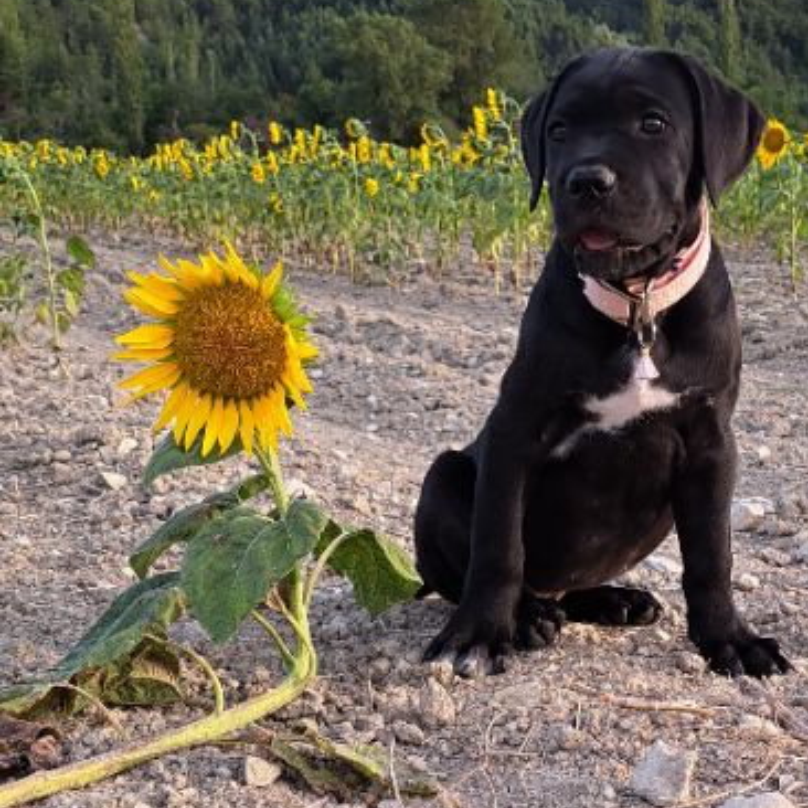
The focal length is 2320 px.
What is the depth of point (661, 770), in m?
1.282
